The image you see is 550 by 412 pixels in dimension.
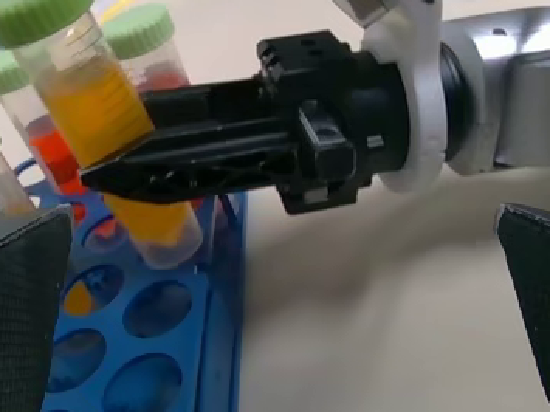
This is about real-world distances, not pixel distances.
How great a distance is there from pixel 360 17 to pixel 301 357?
5.16 inches

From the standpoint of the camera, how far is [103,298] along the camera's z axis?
248 millimetres

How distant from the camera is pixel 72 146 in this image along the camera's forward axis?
20.8cm

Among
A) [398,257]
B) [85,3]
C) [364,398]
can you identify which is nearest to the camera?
[85,3]

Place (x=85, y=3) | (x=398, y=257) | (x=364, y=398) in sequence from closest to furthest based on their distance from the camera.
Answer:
(x=85, y=3), (x=364, y=398), (x=398, y=257)

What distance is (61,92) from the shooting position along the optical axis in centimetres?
19.2

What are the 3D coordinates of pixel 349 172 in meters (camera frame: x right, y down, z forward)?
(0.024, -0.011, 0.197)

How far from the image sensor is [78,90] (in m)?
0.192

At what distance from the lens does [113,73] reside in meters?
0.199

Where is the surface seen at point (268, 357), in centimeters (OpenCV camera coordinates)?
(-0.2, 6.1, 25.0)

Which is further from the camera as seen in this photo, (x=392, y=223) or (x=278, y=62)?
(x=392, y=223)

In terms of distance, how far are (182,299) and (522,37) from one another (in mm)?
157

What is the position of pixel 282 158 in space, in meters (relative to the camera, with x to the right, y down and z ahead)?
(0.003, -0.016, 0.210)

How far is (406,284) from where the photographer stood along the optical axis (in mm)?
259

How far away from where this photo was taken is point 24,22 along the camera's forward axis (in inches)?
6.87

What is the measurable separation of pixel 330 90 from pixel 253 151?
0.034 metres

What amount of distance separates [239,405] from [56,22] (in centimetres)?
15.3

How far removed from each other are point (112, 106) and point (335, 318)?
0.125 metres

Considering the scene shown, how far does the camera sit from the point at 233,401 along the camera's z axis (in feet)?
0.756

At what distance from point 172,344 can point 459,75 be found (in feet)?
0.458

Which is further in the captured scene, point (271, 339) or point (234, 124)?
point (271, 339)

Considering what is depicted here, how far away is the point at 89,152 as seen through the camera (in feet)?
0.676
